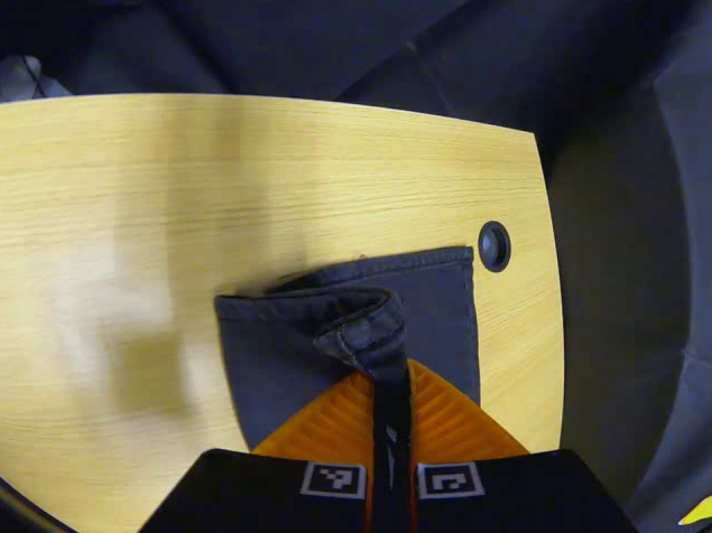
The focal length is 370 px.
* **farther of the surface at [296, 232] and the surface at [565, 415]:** surface at [565, 415]
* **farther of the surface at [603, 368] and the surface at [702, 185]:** surface at [603, 368]
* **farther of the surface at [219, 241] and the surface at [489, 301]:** surface at [489, 301]
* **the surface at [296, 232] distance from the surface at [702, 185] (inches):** 15
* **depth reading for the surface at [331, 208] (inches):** 10
